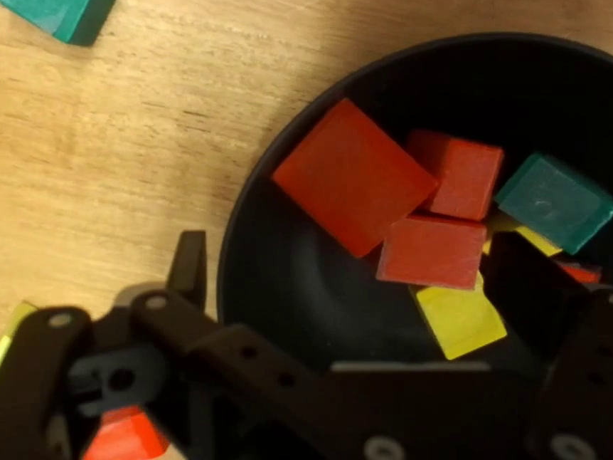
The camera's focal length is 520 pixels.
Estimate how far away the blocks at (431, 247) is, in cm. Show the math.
True span ~ 2.7 cm
Edges: (427, 286), (436, 216)
Apparent span = sqrt((436 - 427)**2 + (286 - 216)**2) = 71 px
Depth = focal length * true span / apparent span = 520 * 2.7 / 71 = 19.8 cm
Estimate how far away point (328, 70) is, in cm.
22.1
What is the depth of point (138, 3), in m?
0.216
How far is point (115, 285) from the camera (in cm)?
24.8
